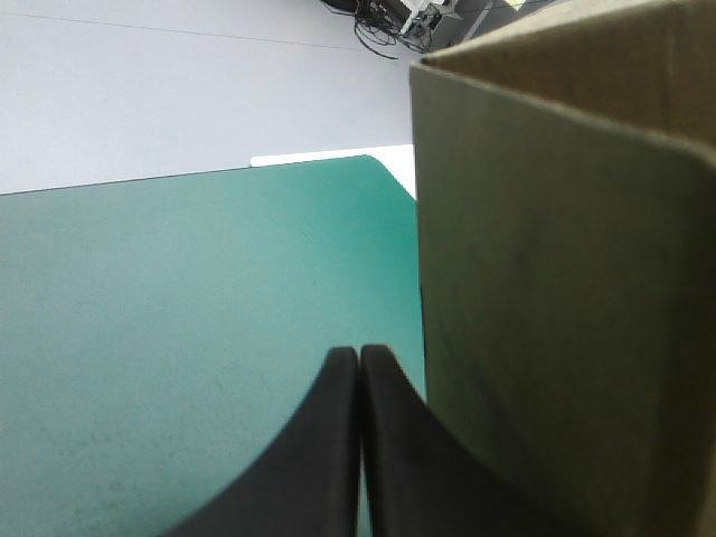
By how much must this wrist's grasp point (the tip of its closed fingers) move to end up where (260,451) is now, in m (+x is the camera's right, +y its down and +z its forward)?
(-0.089, 0.166, 0.401)

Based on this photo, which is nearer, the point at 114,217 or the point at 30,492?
the point at 30,492

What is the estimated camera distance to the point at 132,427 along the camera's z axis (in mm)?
476

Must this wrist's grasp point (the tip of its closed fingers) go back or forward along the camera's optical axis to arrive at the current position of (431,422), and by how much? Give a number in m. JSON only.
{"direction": "back", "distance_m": 0.035}

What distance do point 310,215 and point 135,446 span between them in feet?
1.40

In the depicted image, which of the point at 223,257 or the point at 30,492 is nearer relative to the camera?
the point at 30,492

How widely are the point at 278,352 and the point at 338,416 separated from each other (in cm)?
53.9

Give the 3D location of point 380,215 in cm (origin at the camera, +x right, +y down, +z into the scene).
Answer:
(4.6, -4.3, 92.4)

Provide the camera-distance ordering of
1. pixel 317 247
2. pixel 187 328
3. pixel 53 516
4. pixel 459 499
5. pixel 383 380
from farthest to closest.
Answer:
pixel 317 247 > pixel 187 328 > pixel 53 516 > pixel 383 380 > pixel 459 499

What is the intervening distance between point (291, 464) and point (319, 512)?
1.3cm

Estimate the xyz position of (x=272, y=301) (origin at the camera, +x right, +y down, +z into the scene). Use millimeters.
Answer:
(-97, 72, 659)

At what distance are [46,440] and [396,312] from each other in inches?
17.61

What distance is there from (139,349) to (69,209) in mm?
187

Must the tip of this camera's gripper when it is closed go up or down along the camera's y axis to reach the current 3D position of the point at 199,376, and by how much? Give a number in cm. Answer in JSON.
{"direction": "down", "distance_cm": 10.1}

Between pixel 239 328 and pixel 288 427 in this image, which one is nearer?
pixel 288 427

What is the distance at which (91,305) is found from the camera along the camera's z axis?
0.53 meters

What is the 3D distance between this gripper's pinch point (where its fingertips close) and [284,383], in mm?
489

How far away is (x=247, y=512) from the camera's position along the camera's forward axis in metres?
0.06

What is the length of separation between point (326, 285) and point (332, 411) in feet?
2.10

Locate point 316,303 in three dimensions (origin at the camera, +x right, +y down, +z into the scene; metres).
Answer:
(-0.047, 0.079, 0.695)

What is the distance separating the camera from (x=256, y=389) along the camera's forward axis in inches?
22.23

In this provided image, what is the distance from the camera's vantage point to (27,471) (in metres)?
0.41

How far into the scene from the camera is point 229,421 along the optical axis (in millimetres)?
526

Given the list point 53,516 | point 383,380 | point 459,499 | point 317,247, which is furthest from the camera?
point 317,247

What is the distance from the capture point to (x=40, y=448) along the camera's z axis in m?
0.43

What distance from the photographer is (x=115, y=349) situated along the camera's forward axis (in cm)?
51.7

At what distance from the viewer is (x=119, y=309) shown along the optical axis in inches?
21.52
